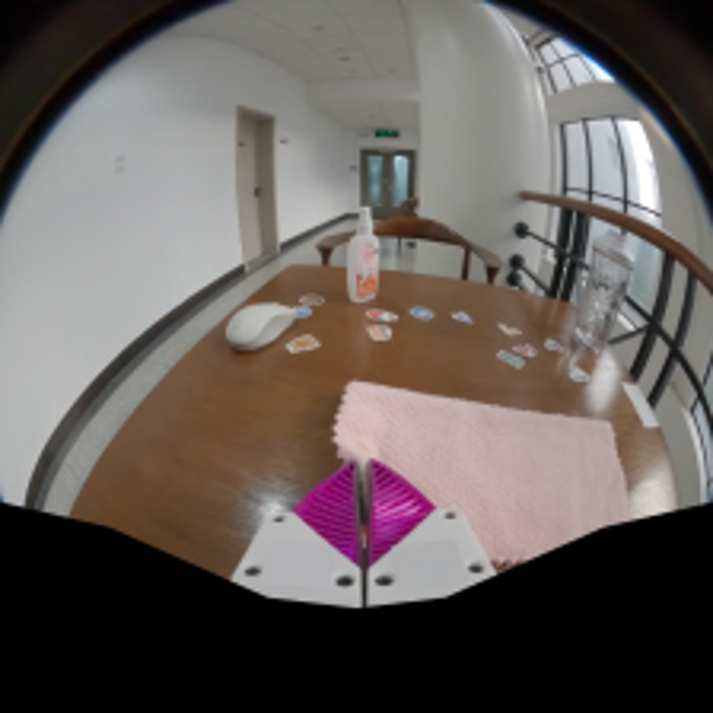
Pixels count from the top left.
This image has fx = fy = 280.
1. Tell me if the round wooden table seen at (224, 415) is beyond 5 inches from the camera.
yes
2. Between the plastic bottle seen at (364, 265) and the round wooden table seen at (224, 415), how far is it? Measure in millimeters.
around 284 millimeters
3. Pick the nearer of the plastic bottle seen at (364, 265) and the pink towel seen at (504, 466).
the pink towel
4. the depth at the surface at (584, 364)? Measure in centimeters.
around 31.2 centimeters
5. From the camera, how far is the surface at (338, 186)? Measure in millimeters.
around 5355 millimeters
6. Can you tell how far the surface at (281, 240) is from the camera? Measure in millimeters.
around 3554 millimeters
